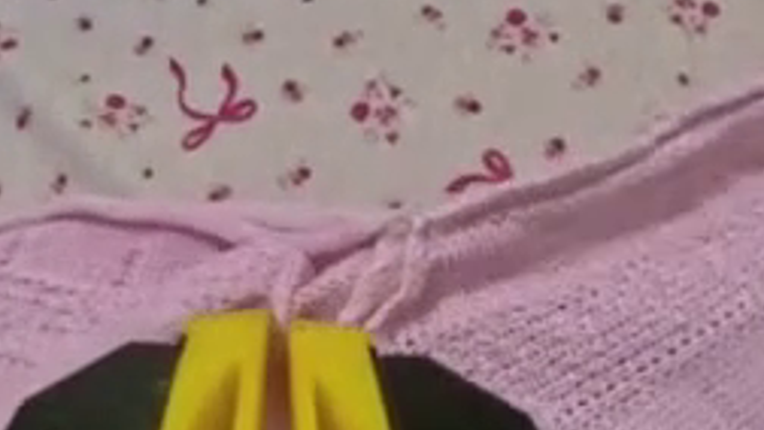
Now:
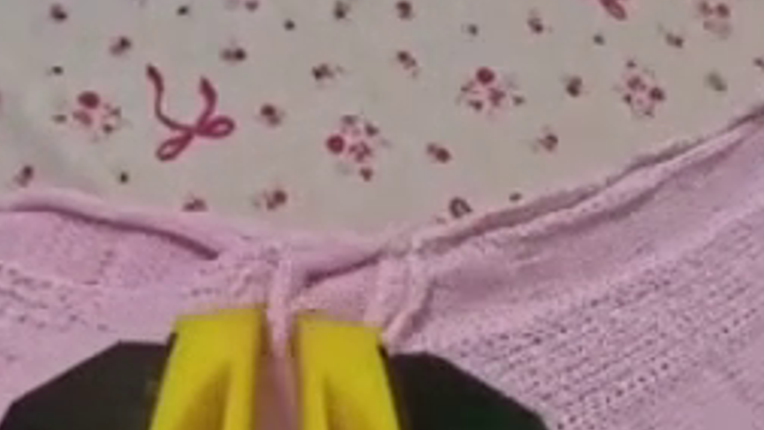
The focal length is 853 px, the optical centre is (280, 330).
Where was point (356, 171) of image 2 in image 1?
[382, 136]
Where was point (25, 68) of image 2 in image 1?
[55, 80]
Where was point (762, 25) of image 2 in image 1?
out of view
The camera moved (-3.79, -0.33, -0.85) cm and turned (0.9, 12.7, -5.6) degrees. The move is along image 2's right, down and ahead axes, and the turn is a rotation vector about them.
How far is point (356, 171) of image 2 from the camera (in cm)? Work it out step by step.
Match in image 1: (382, 136)
Lens distortion: small
Corrected for the turn = (382, 136) rotated by (-0.9, -12.7, 5.6) degrees = (210, 152)
Shift in x = 210 - 356 = -146 px
Pixels from centre = 210 - 280 = -70 px
Depth = (focal length * move right - pixels from centre * move ahead) / shift = (853 * (-3.79) - (-70) * (-0.85)) / (-146) = (-3232.87 - 59.5) / (-146) = -3292.37 / (-146) = 22.6 cm
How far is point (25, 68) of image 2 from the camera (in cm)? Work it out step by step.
Match in image 1: (55, 80)
Lens distortion: too large to triangulate
Estimated depth ~ 23.3 cm
